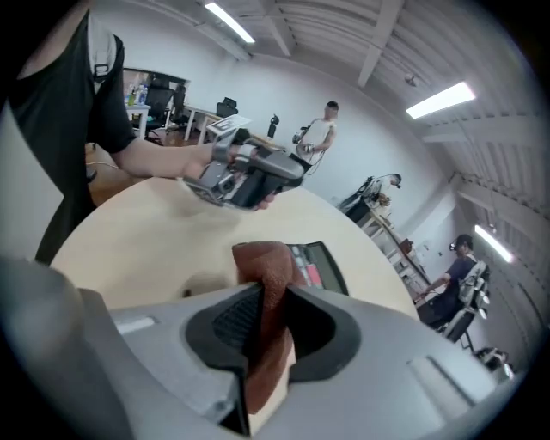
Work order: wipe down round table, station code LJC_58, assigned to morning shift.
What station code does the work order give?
The work order gives station code LJC_58.
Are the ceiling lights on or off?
They are on.
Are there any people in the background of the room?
Yes, there are.
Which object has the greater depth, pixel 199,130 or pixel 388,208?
That would be pixel 199,130.
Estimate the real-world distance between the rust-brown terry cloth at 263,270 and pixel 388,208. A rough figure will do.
Best guess: 3.5 m.
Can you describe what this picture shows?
A gripper holds a reddish-brown cloth over a round, pale table, with another handheld device across from it and several people working in a white-walled room behind.
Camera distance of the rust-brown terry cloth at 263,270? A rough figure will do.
Around 0.1 m.
